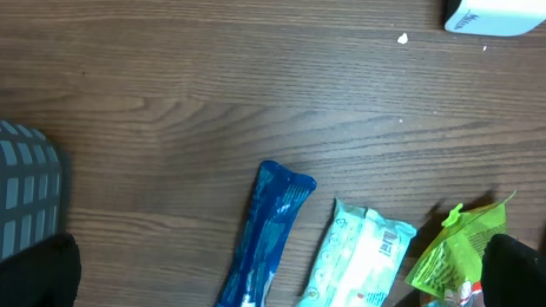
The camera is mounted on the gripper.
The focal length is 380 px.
How far to the left or right of where the gripper is pointing is the teal packet located at (366,241), in cm?
8.9 cm to the right
Quick one: fingertip distance to the long blue packet located at (285,188), in cm?
about 28.4 cm
Forward gap along the approach axis between gripper tips and the teal packet located at (366,241), in cm?
about 21.3 cm
